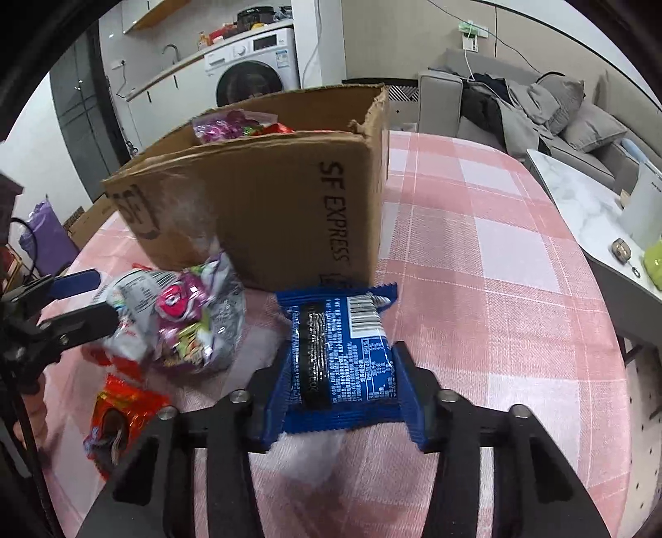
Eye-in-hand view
The distance from the camera to the cardboard box at (x=265, y=207) comes out to 0.114 meters.
Measured in 3D, the distance from the blue snack packet at (x=344, y=356) to the cardboard box at (x=265, y=207) is 0.078 meters.
In camera coordinates, the spot at pixel (x=489, y=114) has a depth of 0.878 meters.
As the crow flies, the worktop at (x=497, y=265) to the spot at pixel (x=281, y=264) is 0.175 meters.
The estimated depth of the worktop at (x=497, y=265) from the camera is 0.189 meters.
